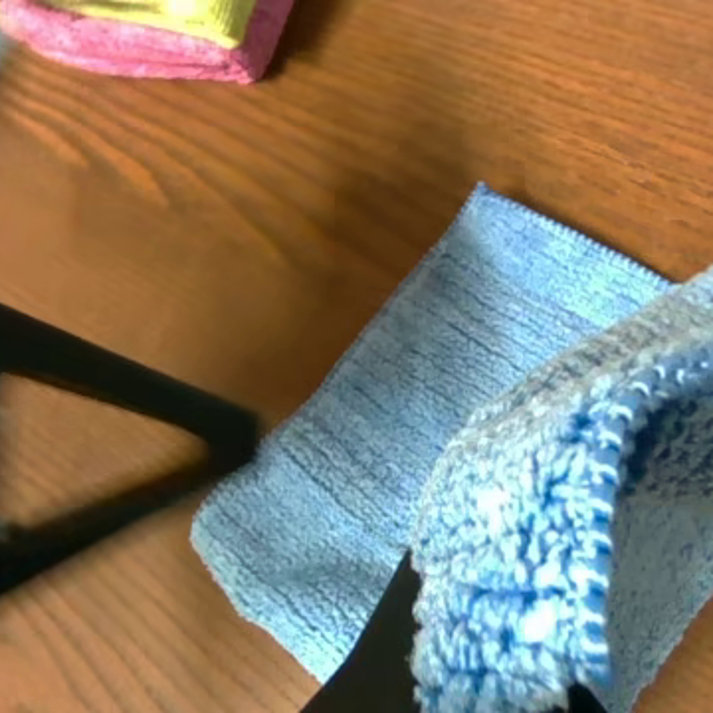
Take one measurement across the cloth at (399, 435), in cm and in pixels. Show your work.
Physical size: about 17.7 cm
Edges: (245, 614), (575, 232)
Size in the image = sqrt((575 - 245)^2 + (614 - 232)^2) = 505 px
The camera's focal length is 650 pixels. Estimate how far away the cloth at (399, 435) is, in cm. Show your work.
Distance from the camera = focal length * physical size / size in the image = 650 * 17.7 / 505 = 22.8 cm
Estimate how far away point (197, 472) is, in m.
0.161
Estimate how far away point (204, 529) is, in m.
0.228
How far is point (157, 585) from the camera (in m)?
0.238
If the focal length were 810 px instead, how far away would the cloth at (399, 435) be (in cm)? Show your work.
Distance from the camera = focal length * physical size / size in the image = 810 * 17.7 / 505 = 28.4 cm
